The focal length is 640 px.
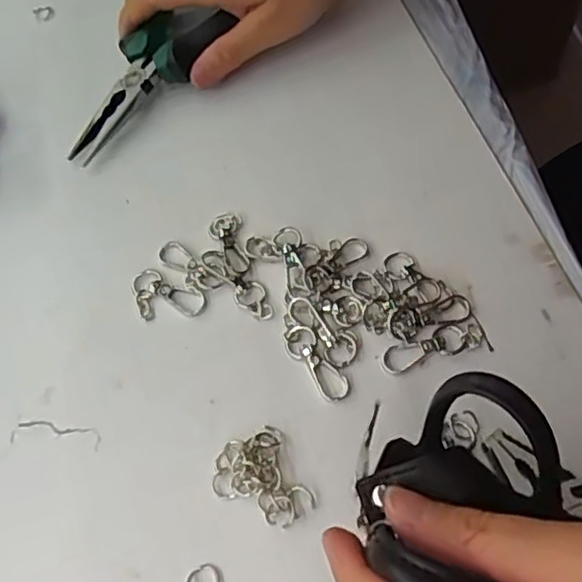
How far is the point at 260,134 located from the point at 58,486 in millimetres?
207

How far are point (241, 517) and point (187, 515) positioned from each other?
2.3 cm

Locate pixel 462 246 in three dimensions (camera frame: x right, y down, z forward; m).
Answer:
(0.086, -0.023, 0.319)

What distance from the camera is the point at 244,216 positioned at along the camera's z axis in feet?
1.12

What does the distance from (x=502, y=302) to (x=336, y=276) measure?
80mm

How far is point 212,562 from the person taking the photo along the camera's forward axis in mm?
274

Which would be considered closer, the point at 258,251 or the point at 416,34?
the point at 258,251

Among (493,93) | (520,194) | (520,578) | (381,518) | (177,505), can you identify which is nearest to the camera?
(520,578)

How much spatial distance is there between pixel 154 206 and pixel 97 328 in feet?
0.24

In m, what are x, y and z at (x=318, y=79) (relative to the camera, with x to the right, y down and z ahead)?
(0.017, -0.127, 0.375)

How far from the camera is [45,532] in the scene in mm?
286

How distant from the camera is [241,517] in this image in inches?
10.96

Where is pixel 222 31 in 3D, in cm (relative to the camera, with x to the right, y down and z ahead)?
(-4.0, -15.3, 36.7)

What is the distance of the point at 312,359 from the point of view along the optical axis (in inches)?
11.79

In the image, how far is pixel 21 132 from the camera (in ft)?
1.26

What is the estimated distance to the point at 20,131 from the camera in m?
0.38

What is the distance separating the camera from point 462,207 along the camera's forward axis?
327mm

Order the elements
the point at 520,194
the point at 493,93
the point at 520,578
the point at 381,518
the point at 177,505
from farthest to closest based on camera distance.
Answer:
the point at 493,93 > the point at 520,194 > the point at 177,505 > the point at 381,518 > the point at 520,578

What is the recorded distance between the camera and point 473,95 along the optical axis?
0.36 metres

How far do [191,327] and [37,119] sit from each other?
17.7cm

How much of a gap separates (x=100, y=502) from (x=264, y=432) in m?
0.07

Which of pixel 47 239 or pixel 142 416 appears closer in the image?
pixel 142 416

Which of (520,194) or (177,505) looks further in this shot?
(520,194)
